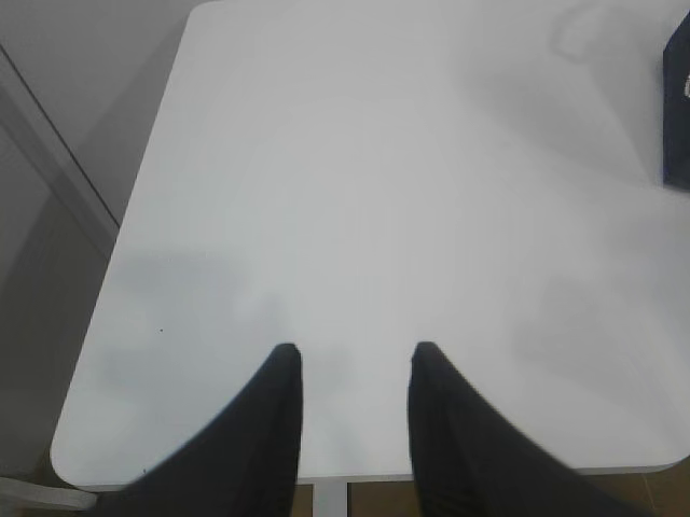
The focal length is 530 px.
Point (546, 498) appears at a camera distance of 0.064 meters.
In terms of distance to the camera, between point (210, 183) and point (457, 271) the larger belongs to point (210, 183).
The depth of point (530, 351) is 0.371 meters.
Point (530, 351) and point (450, 255) sit about 0.096 meters from each other.
The direct distance between point (210, 183) and point (546, 498) works out to 0.468 meters.
A string stretched from point (560, 241) to point (457, 271) would measure 0.087 meters.
Point (261, 478) has a depth from the camera of 0.074 meters.
